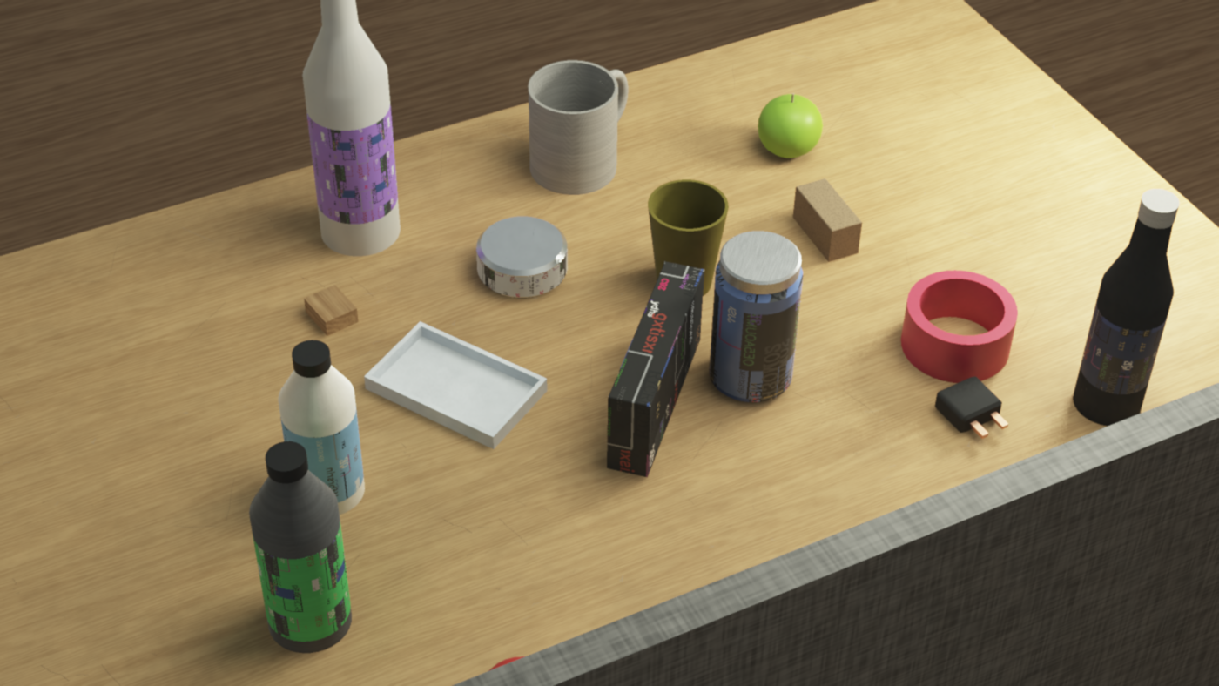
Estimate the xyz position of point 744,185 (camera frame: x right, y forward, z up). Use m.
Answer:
(0.134, 1.953, 0.156)

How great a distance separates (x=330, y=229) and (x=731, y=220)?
0.388m

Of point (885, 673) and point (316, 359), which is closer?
point (885, 673)

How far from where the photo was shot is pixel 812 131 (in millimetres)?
1951

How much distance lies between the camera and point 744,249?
1.662 m

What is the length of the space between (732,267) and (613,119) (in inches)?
12.56

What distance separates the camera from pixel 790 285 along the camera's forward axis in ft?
5.403

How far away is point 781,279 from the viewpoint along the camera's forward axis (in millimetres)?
1636

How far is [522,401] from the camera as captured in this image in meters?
1.709

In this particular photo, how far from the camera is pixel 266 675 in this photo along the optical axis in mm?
1513

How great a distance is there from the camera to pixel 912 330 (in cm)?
175.1

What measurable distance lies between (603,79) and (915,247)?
34.6cm

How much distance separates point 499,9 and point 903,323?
2.018 metres

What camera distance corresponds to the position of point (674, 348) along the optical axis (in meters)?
1.662

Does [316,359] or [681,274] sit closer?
[316,359]

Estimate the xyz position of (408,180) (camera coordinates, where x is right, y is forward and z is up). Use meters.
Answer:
(-0.200, 1.953, 0.162)

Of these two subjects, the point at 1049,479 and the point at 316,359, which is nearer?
the point at 1049,479
